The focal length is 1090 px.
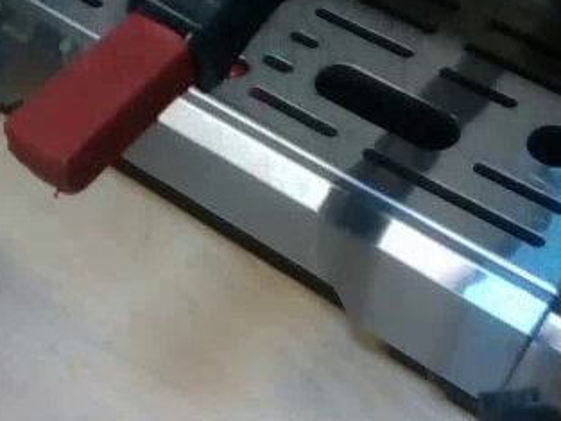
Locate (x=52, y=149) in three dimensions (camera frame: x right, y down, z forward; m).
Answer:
(-0.052, -0.014, 0.247)

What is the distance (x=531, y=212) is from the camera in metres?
0.359

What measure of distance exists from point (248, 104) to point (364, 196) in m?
0.057

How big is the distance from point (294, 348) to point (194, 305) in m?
0.041

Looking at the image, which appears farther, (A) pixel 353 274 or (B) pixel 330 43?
(B) pixel 330 43

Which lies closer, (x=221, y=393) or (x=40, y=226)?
(x=221, y=393)

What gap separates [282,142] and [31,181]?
0.387 ft

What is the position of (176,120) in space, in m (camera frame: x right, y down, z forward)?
(-0.037, -0.032, 0.390)

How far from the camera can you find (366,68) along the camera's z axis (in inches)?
15.73

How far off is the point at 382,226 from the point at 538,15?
11.4cm

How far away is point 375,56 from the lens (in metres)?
0.403

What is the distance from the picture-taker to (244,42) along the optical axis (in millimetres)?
279

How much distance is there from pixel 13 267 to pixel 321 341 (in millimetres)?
121

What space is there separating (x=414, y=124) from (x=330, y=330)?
0.079m

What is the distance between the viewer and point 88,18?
1.359 feet

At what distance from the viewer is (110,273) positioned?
41.0cm

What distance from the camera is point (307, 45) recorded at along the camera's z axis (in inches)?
16.04

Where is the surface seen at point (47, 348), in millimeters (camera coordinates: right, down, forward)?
(-84, 50, 389)

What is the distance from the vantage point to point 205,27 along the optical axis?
0.267 meters

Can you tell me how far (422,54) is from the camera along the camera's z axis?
1.326 ft

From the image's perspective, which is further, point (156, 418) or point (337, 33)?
point (337, 33)
